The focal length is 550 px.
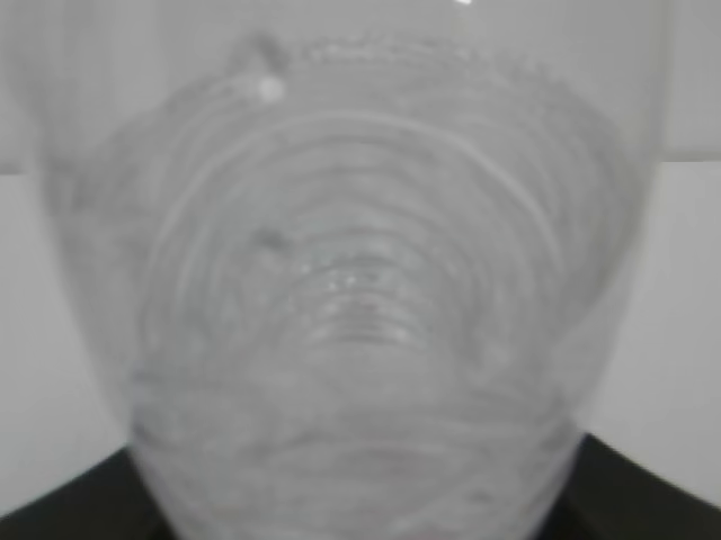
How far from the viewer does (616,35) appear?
1.258 feet

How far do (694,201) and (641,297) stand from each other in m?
0.11

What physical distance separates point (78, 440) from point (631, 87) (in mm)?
414

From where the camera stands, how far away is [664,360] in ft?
0.90

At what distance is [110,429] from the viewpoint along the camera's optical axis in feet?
0.90

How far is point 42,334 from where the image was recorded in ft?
1.08

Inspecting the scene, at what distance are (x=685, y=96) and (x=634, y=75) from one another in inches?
1.60

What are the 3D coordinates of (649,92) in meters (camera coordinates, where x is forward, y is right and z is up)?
(0.403, 0.207, 0.114)

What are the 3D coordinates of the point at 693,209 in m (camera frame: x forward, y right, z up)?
(0.369, 0.219, 0.027)

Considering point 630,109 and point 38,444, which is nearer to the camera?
point 38,444

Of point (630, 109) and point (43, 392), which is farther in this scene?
point (630, 109)

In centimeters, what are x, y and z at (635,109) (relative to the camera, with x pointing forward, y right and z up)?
(41.0, 20.1, 10.3)

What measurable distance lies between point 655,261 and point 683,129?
0.474 feet

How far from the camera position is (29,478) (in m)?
0.26

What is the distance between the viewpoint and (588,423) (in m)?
0.25

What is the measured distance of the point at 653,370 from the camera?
0.890ft

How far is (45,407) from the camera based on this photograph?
28.6 centimetres

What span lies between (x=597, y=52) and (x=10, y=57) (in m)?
0.43

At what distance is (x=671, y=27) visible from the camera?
370mm
